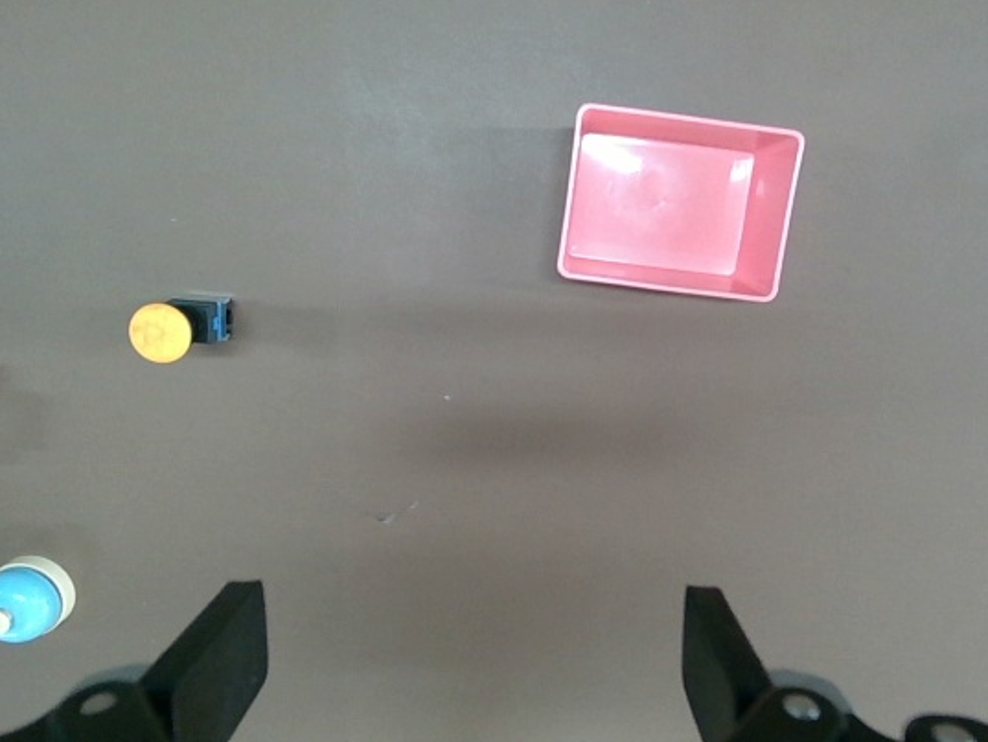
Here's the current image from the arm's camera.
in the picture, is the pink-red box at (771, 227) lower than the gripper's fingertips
No.
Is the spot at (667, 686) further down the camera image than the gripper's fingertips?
Yes.
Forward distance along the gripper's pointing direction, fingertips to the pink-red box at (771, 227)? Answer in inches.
Still 12.9 in.
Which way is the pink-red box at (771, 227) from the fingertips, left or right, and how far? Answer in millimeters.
About 177 mm to the right, I think.
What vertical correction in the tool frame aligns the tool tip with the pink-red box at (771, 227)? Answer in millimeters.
Move 102 mm up.
